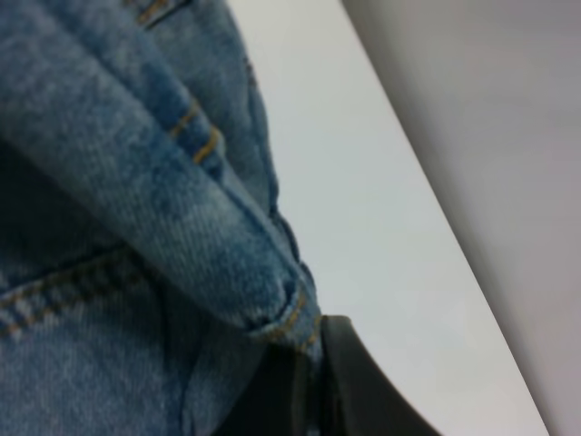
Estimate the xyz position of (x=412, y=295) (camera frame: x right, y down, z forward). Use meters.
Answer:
(0.059, 0.037, 0.269)

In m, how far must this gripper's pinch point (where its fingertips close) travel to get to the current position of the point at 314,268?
0.11

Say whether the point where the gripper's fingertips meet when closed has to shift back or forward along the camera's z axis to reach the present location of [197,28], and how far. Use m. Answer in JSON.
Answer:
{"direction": "forward", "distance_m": 0.063}

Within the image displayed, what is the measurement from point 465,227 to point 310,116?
11.8 cm

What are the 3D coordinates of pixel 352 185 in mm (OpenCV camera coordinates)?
(27, -15, 247)

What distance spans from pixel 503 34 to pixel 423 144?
0.07 meters

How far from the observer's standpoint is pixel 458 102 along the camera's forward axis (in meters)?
0.26

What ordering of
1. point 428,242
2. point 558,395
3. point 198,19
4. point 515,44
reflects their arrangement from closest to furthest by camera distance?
point 198,19, point 515,44, point 428,242, point 558,395

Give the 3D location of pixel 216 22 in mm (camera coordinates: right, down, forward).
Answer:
(-25, -66, 188)

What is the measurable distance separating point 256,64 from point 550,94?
0.398ft

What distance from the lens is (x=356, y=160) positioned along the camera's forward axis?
0.25 metres

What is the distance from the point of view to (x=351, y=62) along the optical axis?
0.818 ft

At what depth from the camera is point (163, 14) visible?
177 millimetres

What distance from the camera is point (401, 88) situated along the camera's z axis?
274 mm

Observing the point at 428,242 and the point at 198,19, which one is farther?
the point at 428,242

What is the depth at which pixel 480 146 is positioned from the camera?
27.0cm

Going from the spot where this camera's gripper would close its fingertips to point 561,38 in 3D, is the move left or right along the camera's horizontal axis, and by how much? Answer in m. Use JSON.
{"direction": "right", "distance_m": 0.101}

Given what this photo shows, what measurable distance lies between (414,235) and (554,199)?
65 mm

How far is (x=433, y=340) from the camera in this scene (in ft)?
0.91

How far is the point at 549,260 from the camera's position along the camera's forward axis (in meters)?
0.28

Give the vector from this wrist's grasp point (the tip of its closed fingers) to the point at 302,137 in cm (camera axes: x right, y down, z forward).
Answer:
(0.2, -6.4, 11.0)

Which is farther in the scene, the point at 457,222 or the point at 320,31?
the point at 457,222

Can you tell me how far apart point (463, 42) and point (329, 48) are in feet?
0.19

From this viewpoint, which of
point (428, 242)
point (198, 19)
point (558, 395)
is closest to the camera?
point (198, 19)

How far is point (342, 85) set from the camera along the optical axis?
245 millimetres

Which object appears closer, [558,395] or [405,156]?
[405,156]

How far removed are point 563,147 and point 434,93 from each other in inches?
2.50
